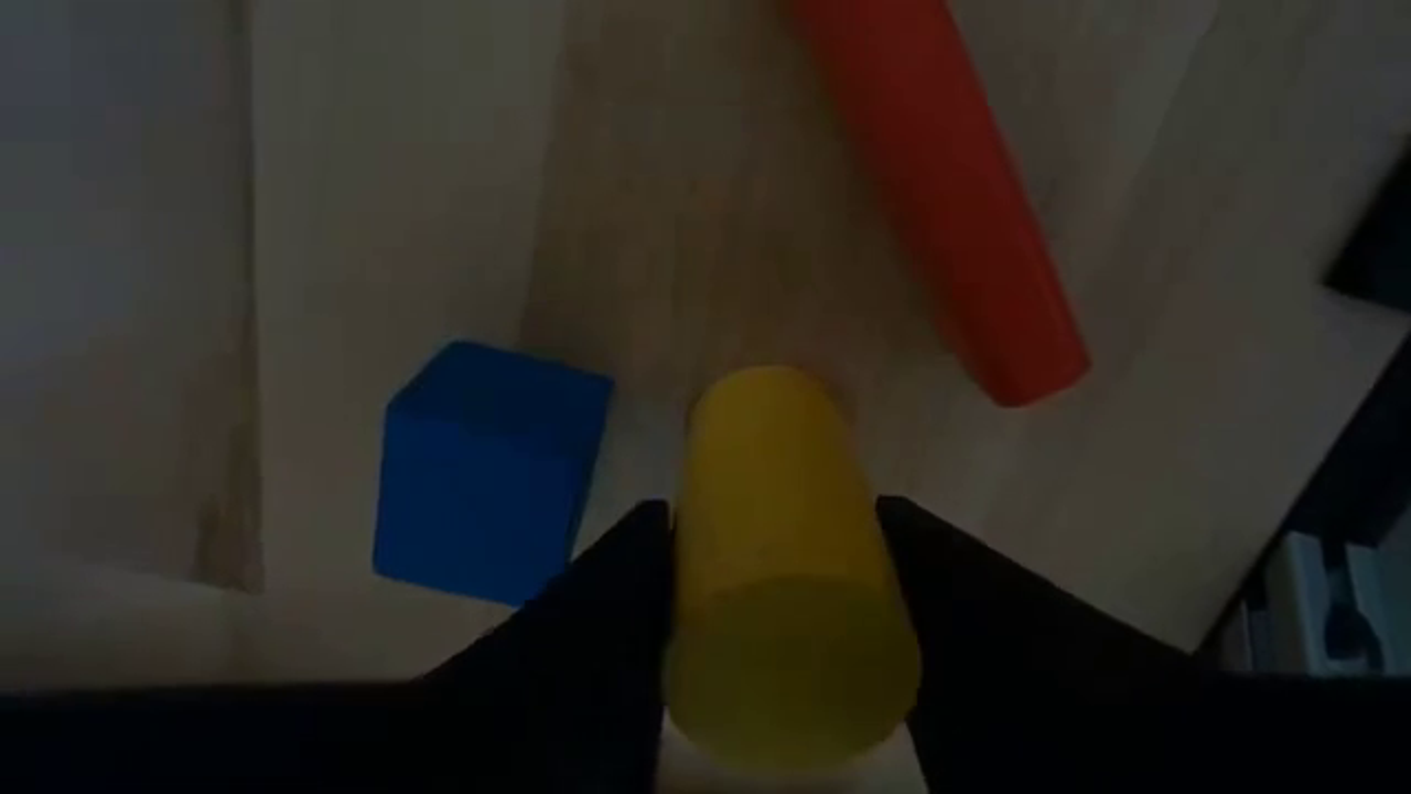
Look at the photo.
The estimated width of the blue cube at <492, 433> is 0.03 m.
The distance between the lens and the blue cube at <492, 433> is 0.10 m.
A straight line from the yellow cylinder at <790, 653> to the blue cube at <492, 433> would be 0.05 m long.
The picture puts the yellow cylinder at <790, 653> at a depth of 0.08 m.
